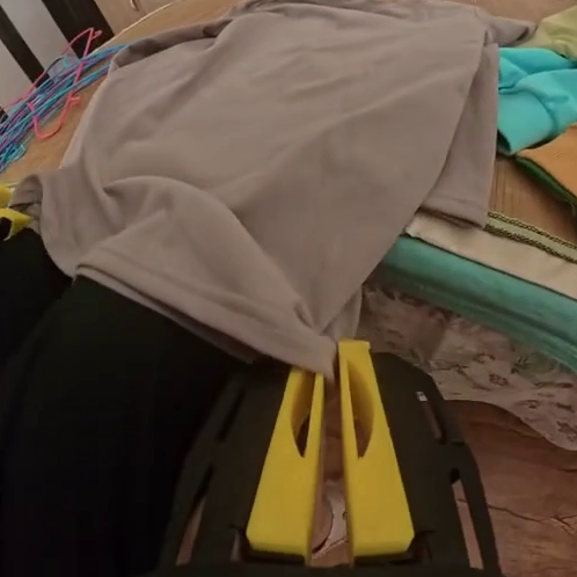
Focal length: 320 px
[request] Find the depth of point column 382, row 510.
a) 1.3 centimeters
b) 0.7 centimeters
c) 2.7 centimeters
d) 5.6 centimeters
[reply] d)
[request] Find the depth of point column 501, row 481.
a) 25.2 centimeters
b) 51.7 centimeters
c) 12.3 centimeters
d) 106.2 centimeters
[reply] b)
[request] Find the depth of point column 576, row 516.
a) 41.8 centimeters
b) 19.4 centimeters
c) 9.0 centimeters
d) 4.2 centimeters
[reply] a)
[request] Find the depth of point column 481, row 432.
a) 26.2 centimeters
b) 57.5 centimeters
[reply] b)
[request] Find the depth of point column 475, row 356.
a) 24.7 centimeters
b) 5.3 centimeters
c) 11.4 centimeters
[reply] a)
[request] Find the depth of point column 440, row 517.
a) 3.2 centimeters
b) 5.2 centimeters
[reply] b)
